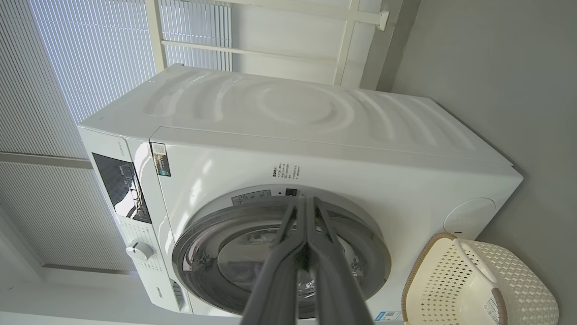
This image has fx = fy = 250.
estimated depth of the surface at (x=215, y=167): 42 cm
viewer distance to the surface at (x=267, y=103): 55 cm
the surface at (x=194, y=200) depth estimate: 47 cm
